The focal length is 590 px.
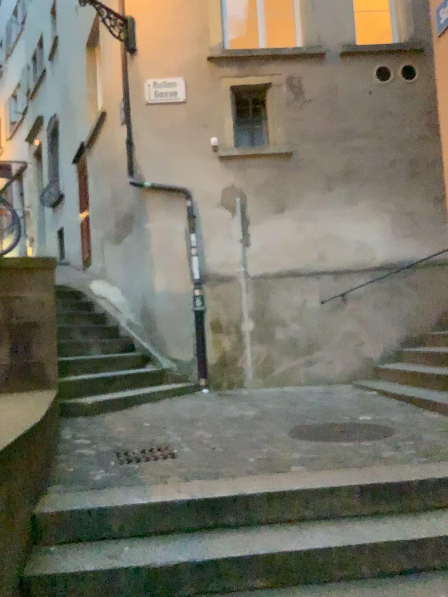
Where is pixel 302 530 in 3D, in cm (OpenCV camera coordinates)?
(34, 102, 258)

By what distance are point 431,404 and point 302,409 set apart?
1035 millimetres

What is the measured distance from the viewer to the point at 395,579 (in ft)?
7.81

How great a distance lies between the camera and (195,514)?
2.73 meters

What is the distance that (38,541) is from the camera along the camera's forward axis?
2510mm

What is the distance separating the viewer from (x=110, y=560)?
7.91 feet

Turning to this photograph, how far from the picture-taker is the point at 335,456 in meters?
3.28

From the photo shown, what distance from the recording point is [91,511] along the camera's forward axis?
2713 millimetres

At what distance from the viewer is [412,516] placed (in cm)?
267

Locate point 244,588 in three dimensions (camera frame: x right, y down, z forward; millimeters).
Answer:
(83, 1165, 2374)

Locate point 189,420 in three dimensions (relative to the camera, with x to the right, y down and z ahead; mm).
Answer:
(-277, 990, 4782)

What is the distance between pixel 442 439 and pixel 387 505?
0.95 m

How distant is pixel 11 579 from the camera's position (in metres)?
2.14

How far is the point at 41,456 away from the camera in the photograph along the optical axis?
277cm
